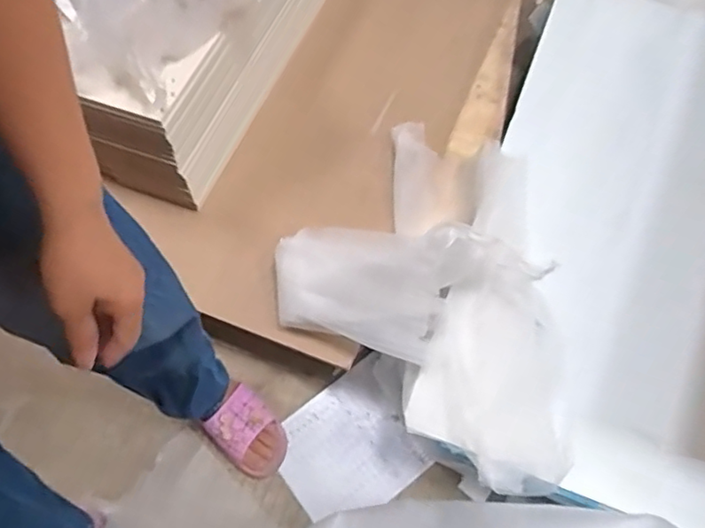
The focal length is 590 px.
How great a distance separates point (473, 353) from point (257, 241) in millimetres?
419

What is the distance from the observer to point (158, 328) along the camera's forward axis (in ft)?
2.205

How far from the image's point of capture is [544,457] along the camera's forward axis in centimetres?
82.2

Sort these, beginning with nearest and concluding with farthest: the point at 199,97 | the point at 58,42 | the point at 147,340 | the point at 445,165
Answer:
the point at 58,42
the point at 147,340
the point at 199,97
the point at 445,165

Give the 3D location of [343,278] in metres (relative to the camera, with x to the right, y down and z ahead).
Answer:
(-0.013, 0.022, 0.893)

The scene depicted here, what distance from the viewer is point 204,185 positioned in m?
1.024

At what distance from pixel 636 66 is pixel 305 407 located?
1002mm

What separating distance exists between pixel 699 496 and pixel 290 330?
615mm

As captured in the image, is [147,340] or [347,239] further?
[347,239]

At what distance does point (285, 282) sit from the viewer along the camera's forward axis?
938 mm

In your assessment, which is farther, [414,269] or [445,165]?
[445,165]

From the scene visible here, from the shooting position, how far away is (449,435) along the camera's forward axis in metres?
0.833

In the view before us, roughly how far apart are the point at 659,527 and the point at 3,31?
2.656 feet

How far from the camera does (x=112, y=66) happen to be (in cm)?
86.9

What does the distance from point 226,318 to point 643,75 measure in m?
1.015

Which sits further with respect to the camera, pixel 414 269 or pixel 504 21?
pixel 504 21

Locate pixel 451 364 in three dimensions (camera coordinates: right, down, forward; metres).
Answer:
(0.145, 0.147, 0.866)

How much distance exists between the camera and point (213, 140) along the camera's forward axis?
1000 mm

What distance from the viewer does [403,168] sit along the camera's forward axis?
111.9 cm

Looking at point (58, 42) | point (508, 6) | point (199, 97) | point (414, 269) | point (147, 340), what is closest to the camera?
point (58, 42)

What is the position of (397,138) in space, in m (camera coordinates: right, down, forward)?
(0.086, -0.240, 1.130)

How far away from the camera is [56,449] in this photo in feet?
3.274

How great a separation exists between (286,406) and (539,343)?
1.463 feet
